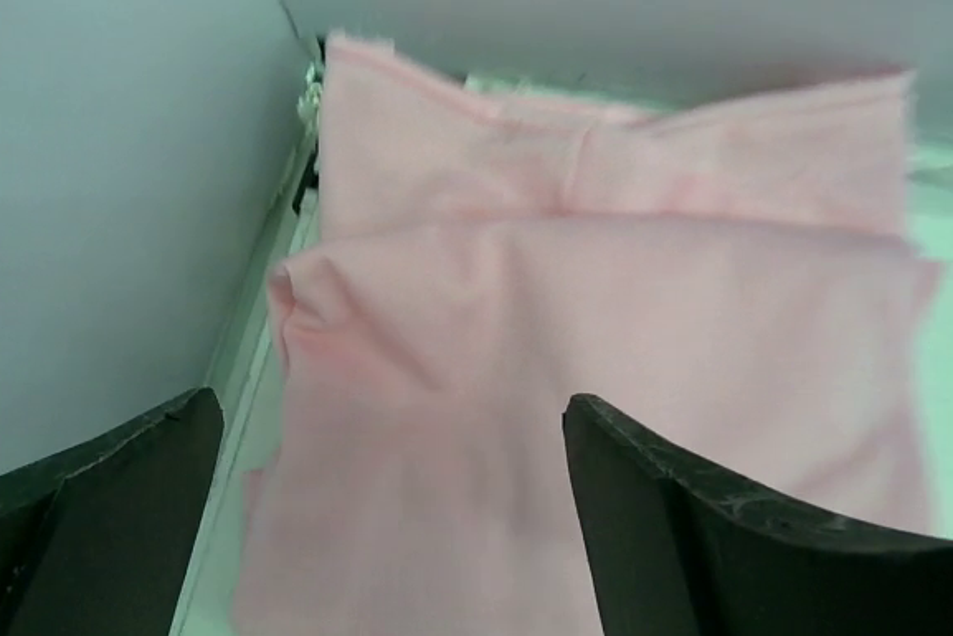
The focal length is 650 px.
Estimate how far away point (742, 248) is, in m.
0.224
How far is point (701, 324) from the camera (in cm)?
22.0
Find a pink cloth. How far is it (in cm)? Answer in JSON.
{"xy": [661, 266], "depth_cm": 22.6}
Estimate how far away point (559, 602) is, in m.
0.206
